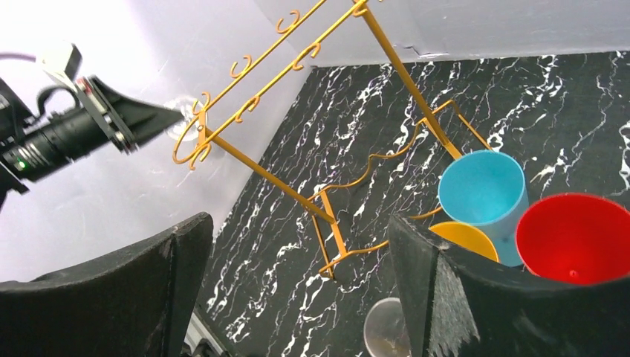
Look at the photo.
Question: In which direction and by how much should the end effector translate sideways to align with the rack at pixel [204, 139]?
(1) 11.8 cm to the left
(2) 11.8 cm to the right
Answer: 1

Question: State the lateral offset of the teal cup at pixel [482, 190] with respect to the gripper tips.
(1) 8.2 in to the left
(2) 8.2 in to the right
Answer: 2

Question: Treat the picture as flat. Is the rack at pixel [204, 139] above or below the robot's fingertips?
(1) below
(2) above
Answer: 2

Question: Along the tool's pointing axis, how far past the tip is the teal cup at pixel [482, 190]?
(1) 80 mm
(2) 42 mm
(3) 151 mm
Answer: 3

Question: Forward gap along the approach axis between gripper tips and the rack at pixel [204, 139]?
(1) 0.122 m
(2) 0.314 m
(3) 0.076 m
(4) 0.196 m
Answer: 4

